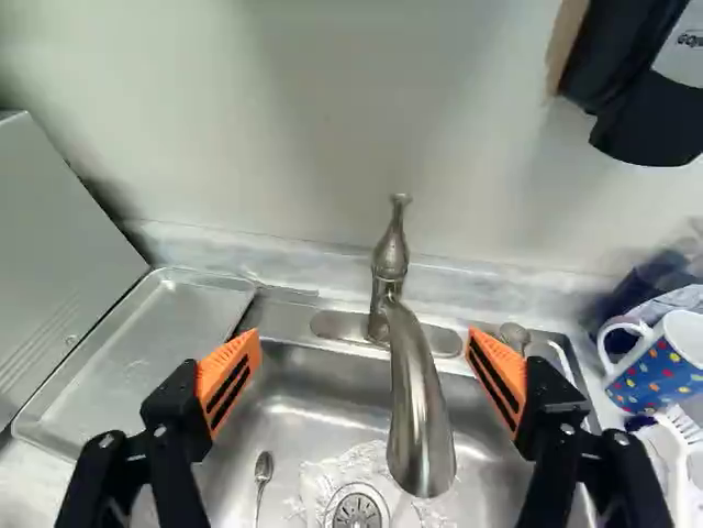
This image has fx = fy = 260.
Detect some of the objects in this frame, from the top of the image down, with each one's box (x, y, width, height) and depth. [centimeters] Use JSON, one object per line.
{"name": "metal faucet", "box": [367, 194, 89, 304], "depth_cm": 18.3}
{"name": "metal tray", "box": [12, 268, 244, 192], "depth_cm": 48.5}
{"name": "stainless steel sink", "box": [196, 295, 336, 233], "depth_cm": 54.6}
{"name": "metal spoon", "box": [499, 322, 33, 34], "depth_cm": 38.7}
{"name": "metal spoon", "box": [254, 451, 21, 77], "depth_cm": 49.5}
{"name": "sink drain strainer", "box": [325, 483, 65, 45], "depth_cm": 47.3}

